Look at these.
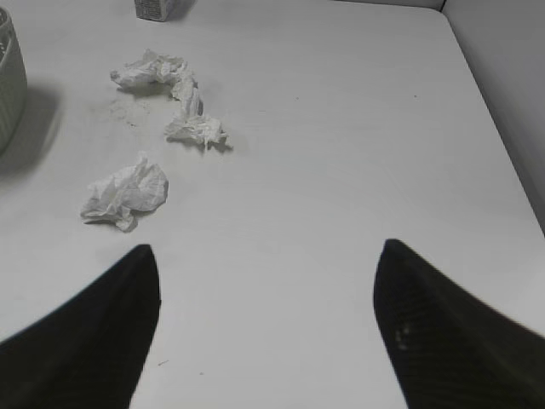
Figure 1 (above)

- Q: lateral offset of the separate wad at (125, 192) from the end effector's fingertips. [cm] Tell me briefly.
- Around 11.7 centimeters to the left.
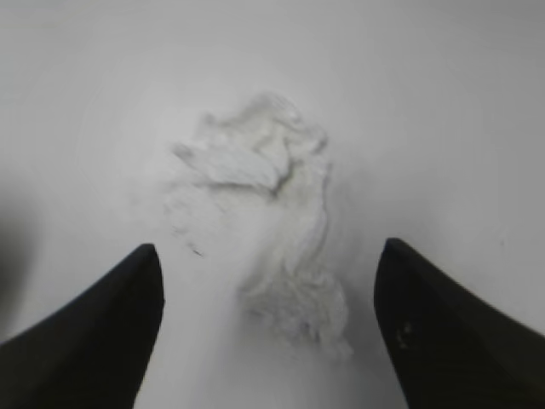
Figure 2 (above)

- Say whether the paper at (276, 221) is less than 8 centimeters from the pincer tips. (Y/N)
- N
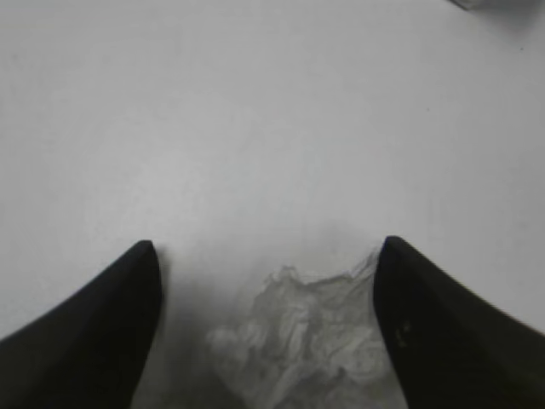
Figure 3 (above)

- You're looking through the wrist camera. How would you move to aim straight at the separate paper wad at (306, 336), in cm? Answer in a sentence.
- Jog 0.9 centimeters to the right and 0.9 centimeters down.
